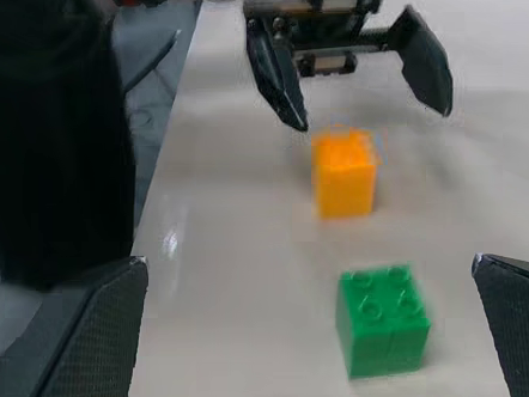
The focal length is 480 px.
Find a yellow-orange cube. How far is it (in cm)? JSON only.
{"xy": [346, 162], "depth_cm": 24.5}
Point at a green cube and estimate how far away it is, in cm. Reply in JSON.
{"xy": [383, 324], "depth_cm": 17.8}
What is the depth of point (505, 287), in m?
0.09
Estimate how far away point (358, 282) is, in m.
0.19
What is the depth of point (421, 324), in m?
0.18
